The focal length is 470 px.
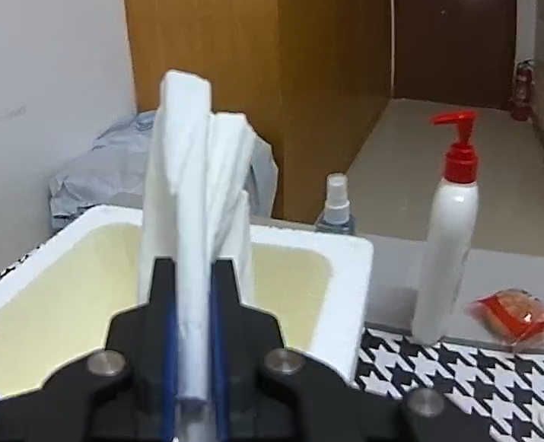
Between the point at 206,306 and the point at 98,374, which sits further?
the point at 206,306

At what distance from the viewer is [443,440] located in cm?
6.4

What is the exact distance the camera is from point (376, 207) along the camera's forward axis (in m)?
2.19

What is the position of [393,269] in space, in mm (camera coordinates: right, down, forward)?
(133, 55, 495)

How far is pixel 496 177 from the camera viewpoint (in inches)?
94.61

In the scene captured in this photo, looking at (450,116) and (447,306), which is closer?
(450,116)

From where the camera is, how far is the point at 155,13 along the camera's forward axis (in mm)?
1458

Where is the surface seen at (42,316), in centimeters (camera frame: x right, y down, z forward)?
(-12.2, 5.6, 23.0)

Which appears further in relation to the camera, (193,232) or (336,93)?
(336,93)

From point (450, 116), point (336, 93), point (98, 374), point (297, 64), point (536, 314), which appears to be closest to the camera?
point (98, 374)

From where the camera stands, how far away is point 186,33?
57.16 inches

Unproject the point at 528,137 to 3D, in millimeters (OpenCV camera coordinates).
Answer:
(1835, -508, 2906)

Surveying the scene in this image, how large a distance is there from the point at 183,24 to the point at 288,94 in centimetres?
42.6

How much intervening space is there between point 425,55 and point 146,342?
3884 millimetres

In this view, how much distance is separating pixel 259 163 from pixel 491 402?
1202mm

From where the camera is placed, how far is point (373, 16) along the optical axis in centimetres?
275.1

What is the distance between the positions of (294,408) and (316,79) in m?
1.79

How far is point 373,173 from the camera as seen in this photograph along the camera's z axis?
2.51 m

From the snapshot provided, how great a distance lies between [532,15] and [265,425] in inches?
153.62

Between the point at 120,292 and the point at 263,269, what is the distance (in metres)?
0.10

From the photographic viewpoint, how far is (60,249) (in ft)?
0.81

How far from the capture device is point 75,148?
142.6 centimetres

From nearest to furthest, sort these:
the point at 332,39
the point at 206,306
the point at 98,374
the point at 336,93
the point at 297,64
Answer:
1. the point at 98,374
2. the point at 206,306
3. the point at 297,64
4. the point at 332,39
5. the point at 336,93
